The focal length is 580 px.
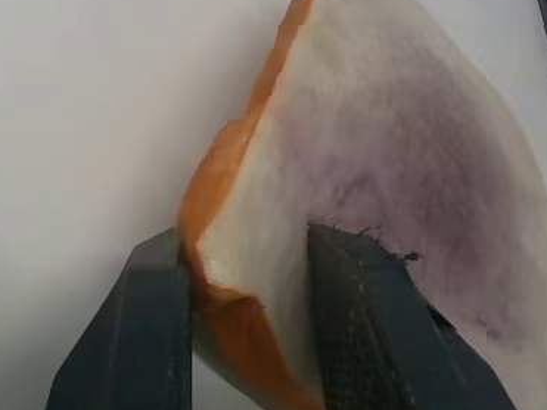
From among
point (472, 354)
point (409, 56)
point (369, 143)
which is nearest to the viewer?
point (472, 354)

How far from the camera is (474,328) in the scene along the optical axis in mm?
125

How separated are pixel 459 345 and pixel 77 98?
0.249ft

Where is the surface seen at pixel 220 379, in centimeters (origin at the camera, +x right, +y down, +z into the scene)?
(-0.8, 2.6, 8.9)

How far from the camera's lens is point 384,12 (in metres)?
0.154

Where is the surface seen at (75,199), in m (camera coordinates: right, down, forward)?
(-0.032, -0.001, 0.093)

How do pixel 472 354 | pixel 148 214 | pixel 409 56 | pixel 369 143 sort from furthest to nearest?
pixel 409 56 → pixel 369 143 → pixel 148 214 → pixel 472 354

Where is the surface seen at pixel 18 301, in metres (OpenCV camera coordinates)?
(-0.036, 0.014, 0.081)

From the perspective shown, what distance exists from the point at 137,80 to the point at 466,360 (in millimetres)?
80

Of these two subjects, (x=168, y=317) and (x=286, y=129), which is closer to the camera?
(x=168, y=317)

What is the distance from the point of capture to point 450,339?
0.071 m

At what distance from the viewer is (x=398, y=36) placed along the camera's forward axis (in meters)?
0.152

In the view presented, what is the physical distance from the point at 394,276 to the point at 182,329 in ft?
0.094

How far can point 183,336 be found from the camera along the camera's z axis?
68 millimetres

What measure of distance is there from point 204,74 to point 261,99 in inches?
0.96

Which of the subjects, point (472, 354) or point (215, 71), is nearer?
point (472, 354)

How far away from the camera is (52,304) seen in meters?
0.083

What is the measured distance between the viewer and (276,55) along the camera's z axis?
123 mm

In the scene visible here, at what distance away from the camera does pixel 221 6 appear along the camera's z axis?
152 millimetres

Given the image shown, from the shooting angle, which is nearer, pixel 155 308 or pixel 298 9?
pixel 155 308

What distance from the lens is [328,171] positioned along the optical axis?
11.1 centimetres

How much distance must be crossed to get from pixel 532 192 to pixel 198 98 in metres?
0.100

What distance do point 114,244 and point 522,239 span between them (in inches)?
4.12
